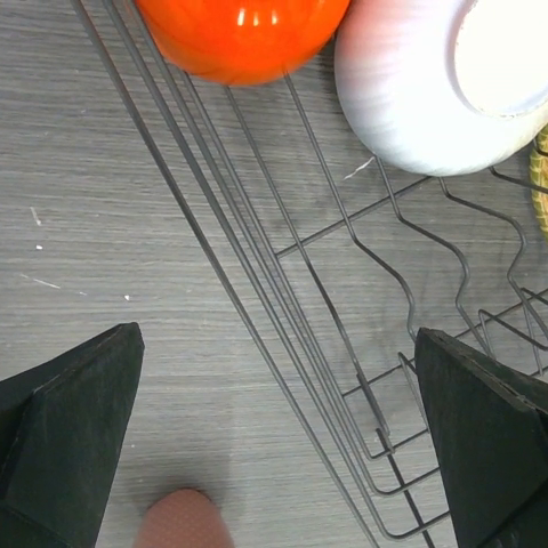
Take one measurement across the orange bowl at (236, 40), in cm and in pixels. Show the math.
True size ≈ 7.5 cm
Edge pixels: (155, 42), (327, 42)
Size in pixels = 327 - 155 = 172 px
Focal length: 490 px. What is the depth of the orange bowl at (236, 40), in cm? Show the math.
Depth = focal length * true size / size in pixels = 490 * 7.5 / 172 = 21.4 cm
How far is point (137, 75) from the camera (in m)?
0.256
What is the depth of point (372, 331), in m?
0.337
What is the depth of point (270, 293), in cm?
31.4
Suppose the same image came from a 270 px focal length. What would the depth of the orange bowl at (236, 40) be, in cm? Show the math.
Depth = focal length * true size / size in pixels = 270 * 7.5 / 172 = 11.8 cm
